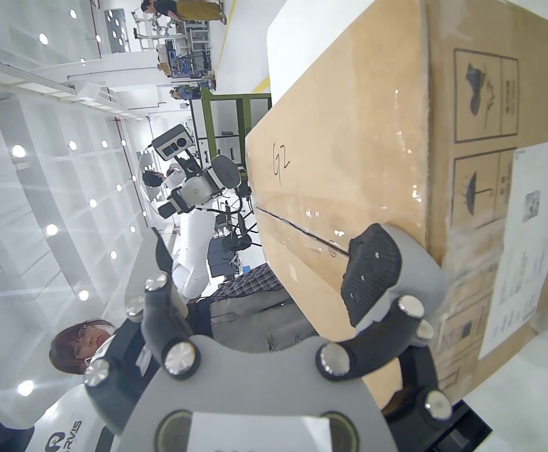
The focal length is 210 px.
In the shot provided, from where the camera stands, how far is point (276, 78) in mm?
536

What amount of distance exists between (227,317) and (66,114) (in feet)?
23.946

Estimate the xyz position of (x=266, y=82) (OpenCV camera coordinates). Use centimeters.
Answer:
(-0.2, -147.9, 218.1)

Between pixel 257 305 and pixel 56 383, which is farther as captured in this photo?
pixel 56 383

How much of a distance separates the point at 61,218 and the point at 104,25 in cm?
513.7

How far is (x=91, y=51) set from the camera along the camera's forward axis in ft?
16.605

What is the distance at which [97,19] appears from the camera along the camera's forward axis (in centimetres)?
470.4

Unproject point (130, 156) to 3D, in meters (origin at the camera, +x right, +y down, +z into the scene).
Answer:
(-4.754, -2.172, 7.034)

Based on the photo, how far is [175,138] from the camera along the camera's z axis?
1.166 ft

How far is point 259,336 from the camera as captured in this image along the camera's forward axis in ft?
2.634

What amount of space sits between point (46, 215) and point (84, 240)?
1.095 metres

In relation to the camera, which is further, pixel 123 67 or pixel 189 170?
pixel 123 67

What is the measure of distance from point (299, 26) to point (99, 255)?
24.334ft

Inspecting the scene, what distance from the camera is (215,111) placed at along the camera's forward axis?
5.485 feet

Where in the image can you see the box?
(342, 128)

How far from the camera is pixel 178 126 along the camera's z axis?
1.179 ft

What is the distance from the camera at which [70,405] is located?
13.52 inches

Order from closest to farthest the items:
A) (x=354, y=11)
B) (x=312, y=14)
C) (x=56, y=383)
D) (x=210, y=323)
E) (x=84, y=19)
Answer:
1. (x=354, y=11)
2. (x=312, y=14)
3. (x=210, y=323)
4. (x=56, y=383)
5. (x=84, y=19)
